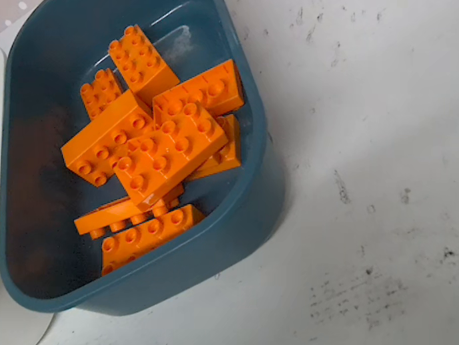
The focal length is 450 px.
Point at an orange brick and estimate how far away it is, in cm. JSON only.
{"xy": [92, 152], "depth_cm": 30.7}
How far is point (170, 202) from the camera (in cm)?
27.7
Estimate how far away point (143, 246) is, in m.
0.26
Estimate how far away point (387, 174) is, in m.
0.24
